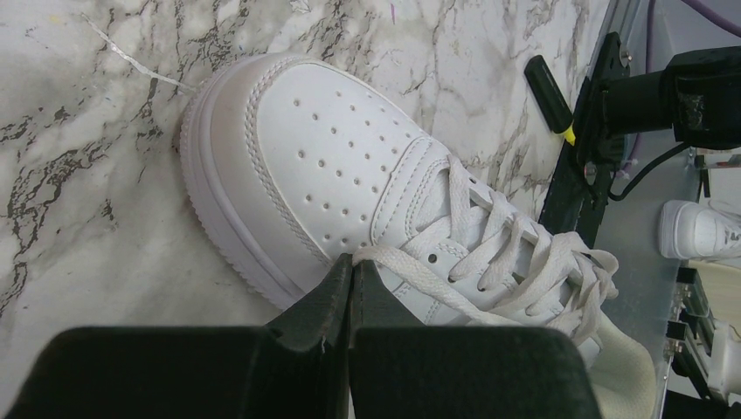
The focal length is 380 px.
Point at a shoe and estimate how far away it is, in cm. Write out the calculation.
Position in the image: (701, 229)
Endpoints: (699, 258), (701, 205)
Size in the image = sqrt((701 - 699)^2 + (258 - 205)^2) = 53 px
Physical size ≈ 8.8 cm
Distance = focal length * physical size / size in the image = 380 * 8.8 / 53 = 63.1 cm
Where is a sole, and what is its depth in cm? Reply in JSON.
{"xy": [227, 231], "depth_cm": 14.8}
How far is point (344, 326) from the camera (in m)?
0.085
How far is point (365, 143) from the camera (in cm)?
14.4
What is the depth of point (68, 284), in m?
0.134
